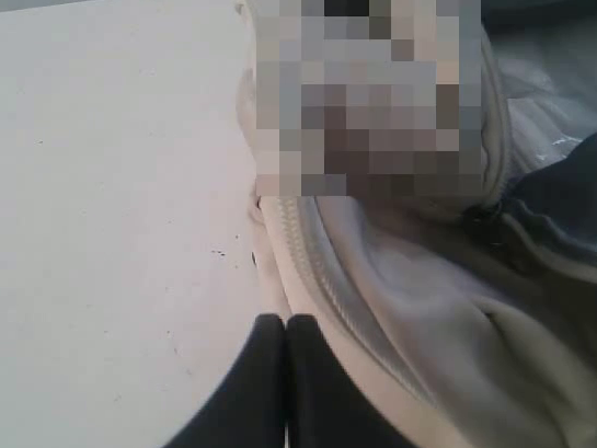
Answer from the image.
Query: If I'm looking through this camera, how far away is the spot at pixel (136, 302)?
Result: 295 millimetres
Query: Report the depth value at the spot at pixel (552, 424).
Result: 147 millimetres
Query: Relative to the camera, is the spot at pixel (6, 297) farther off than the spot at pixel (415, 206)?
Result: Yes
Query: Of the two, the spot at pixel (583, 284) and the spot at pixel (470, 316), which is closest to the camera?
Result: The spot at pixel (470, 316)
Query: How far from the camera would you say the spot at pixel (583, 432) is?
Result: 142 millimetres
